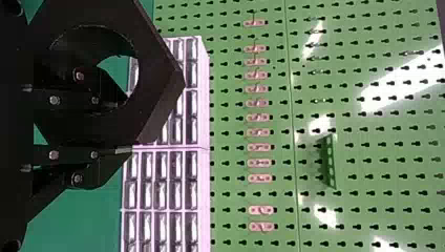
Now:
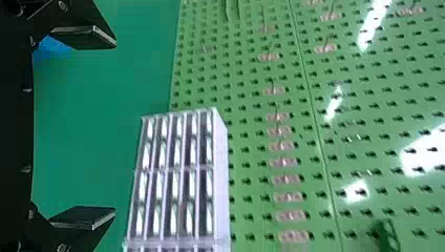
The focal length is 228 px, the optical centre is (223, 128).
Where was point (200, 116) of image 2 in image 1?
[186, 42]
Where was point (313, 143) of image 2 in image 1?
[283, 74]
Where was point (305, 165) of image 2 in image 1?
[275, 92]
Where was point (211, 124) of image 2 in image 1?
[196, 51]
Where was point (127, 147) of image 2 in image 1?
[118, 69]
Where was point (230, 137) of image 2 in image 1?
[211, 64]
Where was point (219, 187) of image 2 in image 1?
[202, 107]
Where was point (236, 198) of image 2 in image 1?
[215, 118]
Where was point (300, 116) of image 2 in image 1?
[275, 49]
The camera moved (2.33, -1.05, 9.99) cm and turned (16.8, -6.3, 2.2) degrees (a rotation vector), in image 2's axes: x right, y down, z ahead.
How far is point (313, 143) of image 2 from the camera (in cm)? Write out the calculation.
Same point in image 1: (283, 74)
Lens distortion: small
Without the rotation = (283, 74) rotated by (-16.8, 6.3, -2.2) degrees = (308, 138)
Disparity in x = 308 - 313 = -5 px, too small to triangulate
Depth ~ 67.6 cm
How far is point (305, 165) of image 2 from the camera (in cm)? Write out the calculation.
Same point in image 1: (275, 92)
Lens distortion: small
Without the rotation = (275, 92) rotated by (-16.8, 6.3, -2.2) degrees = (302, 157)
Disparity in y = 157 - 165 = -8 px, too small to triangulate
Depth ~ 64.8 cm
